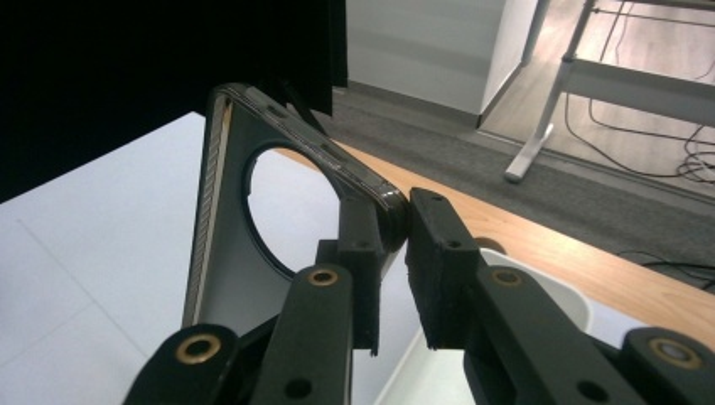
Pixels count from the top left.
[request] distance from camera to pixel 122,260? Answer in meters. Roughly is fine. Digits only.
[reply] 0.4
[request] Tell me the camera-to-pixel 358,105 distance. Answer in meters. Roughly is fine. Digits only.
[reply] 2.0
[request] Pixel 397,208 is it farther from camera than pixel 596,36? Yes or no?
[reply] no
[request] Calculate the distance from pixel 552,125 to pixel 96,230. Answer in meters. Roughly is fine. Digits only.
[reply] 1.9
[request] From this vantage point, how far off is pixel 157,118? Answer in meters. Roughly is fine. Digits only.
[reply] 1.2
